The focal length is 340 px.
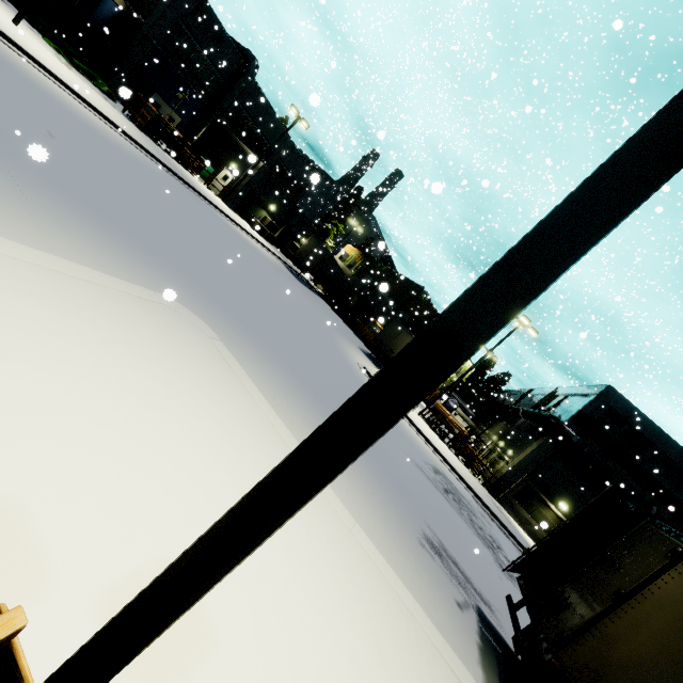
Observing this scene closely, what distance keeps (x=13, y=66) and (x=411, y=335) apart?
26.5 m

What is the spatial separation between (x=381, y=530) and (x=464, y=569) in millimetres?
3955

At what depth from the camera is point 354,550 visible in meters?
5.10

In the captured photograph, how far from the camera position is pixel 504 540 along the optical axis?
53.8 feet

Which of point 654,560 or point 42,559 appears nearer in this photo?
point 42,559

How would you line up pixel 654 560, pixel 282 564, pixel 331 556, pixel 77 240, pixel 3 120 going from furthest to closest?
pixel 3 120 → pixel 77 240 → pixel 654 560 → pixel 331 556 → pixel 282 564

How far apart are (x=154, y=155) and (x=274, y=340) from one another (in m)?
15.8

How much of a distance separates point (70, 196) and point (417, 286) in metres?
41.7

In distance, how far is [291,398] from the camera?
8.53 m

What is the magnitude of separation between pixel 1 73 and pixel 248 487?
14.1 m

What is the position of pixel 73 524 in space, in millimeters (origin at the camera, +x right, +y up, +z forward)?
(-1933, -1318, 2459)

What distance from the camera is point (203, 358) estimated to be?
5879 millimetres

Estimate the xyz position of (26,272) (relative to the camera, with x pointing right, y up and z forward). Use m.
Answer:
(-3.72, 0.81, 4.03)

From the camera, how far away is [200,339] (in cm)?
630

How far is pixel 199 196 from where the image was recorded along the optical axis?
2269cm

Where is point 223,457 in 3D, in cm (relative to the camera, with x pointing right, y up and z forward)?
(-149, -146, 432)

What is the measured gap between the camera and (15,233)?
4902 millimetres

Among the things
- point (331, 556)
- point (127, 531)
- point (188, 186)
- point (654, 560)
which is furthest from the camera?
point (188, 186)

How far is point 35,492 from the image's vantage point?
2.43 meters

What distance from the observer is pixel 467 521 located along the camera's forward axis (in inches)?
531

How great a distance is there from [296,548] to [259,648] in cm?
129

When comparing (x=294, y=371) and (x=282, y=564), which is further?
(x=294, y=371)

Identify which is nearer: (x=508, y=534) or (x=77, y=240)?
(x=77, y=240)
